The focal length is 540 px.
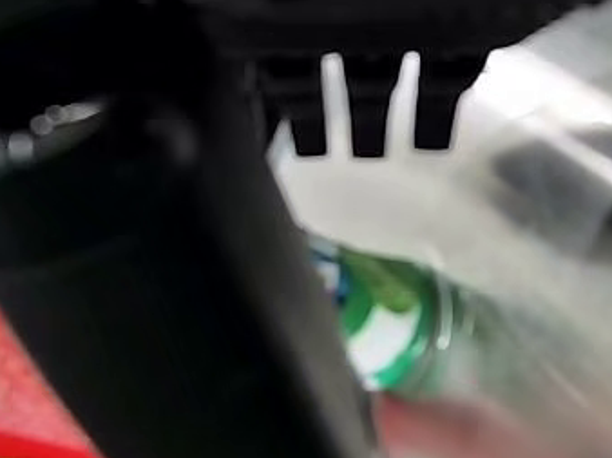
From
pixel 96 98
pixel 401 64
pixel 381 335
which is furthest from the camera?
pixel 381 335

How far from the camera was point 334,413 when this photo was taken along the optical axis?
71 mm

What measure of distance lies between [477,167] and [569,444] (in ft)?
0.28

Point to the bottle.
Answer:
(388, 328)

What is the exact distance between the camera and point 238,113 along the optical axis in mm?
58

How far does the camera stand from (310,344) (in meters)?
0.07

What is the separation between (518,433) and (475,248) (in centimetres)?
5.4

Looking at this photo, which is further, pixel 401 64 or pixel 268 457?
pixel 401 64

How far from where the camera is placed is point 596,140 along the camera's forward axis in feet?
0.47

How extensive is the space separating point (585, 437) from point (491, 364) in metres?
0.03

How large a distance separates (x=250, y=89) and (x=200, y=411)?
2.94 inches

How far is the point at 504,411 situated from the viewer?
158mm

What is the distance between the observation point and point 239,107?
5.9 cm

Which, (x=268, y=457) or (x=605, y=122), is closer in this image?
(x=268, y=457)

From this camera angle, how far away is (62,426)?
18.2 centimetres

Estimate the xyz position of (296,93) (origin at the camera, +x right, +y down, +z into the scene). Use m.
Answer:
(-0.002, -0.034, 0.134)

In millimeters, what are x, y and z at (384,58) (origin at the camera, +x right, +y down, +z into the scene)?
(18, -39, 119)

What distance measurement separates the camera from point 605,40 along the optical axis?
0.473ft
